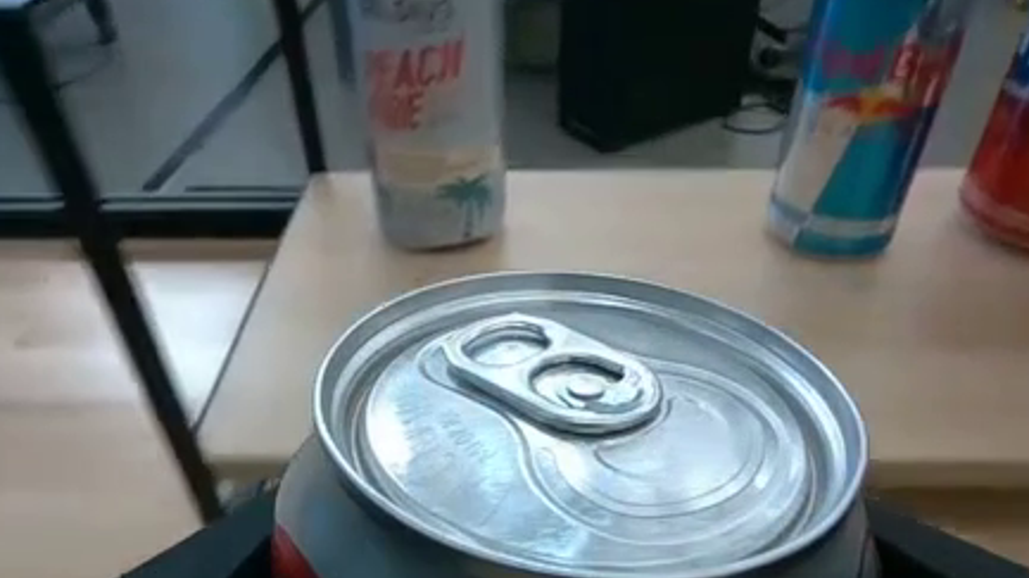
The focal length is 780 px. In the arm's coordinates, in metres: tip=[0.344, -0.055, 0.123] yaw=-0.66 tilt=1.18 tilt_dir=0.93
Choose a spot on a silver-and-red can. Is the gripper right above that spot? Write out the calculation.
Silver-and-red can: at (576, 536)
Where the gripper would land: (571, 519)
Offset right in the image ~ -0.002 m
Offset up in the image ~ -0.029 m
Image right, in the arm's axes = (cos(yaw), sin(yaw)) = (cos(-0.66), sin(-0.66)) = (0.790, -0.613)
Image up, in the arm's axes = (-sin(yaw), cos(yaw)) = (0.613, 0.790)
Move = offset right * image right + offset up * image up = -0.002 * (0.790, -0.613) + (-0.029) * (0.613, 0.790) = (-0.019, -0.022) m
Target = tip + move = (0.344, -0.055) + (-0.019, -0.022) = (0.325, -0.077) m
Length of the move = sqrt((-0.019)**2 + (-0.022)**2) = 0.029 m
Lined up (within 0.02 m)? 0.029 >= 0.02, so no
